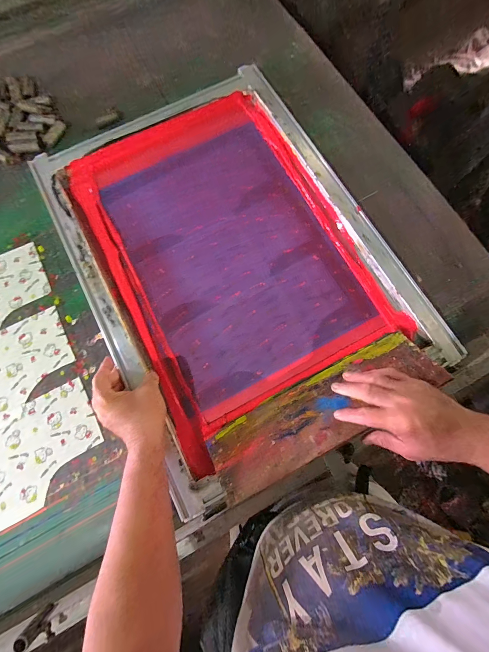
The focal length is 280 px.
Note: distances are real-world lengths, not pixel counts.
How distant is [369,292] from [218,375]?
0.323 m

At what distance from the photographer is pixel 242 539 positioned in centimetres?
50.1

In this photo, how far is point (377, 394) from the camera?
37.6 centimetres

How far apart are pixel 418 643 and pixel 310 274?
469mm

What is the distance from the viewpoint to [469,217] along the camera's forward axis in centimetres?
143.6

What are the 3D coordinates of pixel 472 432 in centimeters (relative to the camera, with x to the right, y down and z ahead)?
(27.5, 12.8, 33.4)

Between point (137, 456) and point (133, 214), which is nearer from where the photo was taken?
point (137, 456)

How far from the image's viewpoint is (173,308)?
0.522 m

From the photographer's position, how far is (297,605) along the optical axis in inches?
11.17

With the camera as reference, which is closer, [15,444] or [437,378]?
[437,378]

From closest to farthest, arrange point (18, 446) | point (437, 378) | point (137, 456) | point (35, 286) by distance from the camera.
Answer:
point (137, 456) → point (437, 378) → point (18, 446) → point (35, 286)

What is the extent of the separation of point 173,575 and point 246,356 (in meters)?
0.306

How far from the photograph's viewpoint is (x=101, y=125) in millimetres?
611

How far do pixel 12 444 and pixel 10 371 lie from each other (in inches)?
4.92

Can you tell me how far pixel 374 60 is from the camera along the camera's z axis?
1849mm

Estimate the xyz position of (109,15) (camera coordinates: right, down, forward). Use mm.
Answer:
(-362, -833, 744)

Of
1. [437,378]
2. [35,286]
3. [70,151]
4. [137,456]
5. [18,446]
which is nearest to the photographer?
[137,456]

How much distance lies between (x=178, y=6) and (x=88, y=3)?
0.261m

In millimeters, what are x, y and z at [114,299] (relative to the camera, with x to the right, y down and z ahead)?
(-239, -49, 509)

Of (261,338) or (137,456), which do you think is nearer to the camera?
(137,456)

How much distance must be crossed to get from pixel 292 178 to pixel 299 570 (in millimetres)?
651

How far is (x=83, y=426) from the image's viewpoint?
18.80 inches

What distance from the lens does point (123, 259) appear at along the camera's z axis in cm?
54.9
